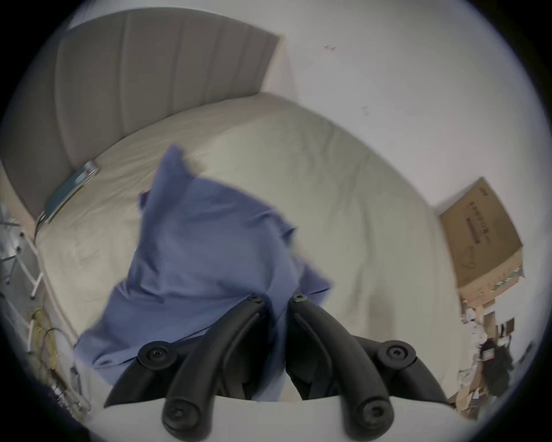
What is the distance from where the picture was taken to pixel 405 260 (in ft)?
1.156

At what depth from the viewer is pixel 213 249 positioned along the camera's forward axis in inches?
8.16

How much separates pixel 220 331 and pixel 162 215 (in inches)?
8.41

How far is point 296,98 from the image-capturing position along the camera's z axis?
2.486 ft

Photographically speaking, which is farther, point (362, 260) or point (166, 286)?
point (362, 260)

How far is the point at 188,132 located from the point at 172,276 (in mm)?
352

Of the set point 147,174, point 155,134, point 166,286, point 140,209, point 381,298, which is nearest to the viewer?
point 166,286

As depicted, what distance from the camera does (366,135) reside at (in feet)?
2.478

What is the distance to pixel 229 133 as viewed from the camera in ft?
1.241

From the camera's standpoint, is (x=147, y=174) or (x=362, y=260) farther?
(x=362, y=260)

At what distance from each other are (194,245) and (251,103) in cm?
65.1

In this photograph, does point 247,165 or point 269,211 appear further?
point 247,165

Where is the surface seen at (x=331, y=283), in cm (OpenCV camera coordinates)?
(9.0, 10.0, 24.6)

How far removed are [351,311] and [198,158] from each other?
0.405 m

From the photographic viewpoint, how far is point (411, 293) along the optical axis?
0.300 metres

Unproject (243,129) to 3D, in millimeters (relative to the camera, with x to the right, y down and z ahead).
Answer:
(-92, -263, 412)

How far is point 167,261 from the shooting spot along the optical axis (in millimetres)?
177

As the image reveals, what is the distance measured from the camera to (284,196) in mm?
314

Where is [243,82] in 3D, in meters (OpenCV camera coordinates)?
(-0.145, -0.624, 0.549)

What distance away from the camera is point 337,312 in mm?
223

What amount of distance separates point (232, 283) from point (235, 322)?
0.422 ft

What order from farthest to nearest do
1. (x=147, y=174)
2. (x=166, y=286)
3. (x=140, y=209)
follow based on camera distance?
(x=147, y=174) → (x=140, y=209) → (x=166, y=286)

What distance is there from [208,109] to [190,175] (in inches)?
14.13
